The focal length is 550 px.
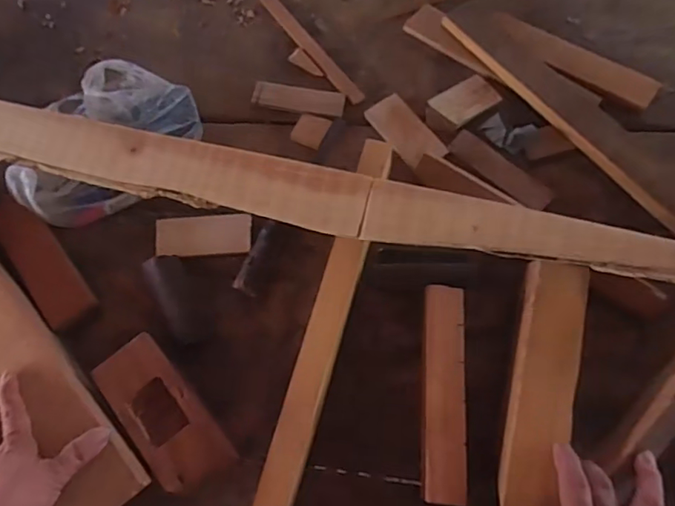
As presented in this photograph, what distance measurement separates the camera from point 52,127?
61.7 cm

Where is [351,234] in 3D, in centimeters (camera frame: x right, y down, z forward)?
(1.4, -1.9, 54.2)

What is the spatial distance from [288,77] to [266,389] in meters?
0.40

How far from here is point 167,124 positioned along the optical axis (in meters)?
0.67

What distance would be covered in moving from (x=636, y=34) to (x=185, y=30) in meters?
0.61

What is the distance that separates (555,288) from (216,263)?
0.35 metres

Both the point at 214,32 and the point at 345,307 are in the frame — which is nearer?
the point at 345,307

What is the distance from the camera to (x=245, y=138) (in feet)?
2.21

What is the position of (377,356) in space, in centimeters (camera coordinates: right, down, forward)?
(4.1, 10.8, 58.3)

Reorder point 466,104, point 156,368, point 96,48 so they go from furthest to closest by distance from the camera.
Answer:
point 96,48, point 466,104, point 156,368

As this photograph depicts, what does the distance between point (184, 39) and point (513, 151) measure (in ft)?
1.54

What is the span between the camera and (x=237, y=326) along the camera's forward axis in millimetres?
583

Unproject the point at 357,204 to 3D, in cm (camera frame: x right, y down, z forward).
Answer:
(1.9, -4.9, 54.7)

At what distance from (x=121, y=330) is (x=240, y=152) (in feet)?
0.79

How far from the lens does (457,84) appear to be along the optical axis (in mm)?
686

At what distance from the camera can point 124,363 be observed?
1.750 feet

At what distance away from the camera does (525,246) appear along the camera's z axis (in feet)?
1.71

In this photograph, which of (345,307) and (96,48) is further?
(96,48)

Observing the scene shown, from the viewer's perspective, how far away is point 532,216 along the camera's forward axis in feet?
1.72

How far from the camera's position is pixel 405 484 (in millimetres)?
549

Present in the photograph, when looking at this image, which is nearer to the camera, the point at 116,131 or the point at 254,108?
the point at 116,131

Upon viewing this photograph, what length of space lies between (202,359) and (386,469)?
21.4 centimetres

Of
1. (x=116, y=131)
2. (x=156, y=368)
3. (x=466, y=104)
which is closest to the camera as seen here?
(x=156, y=368)
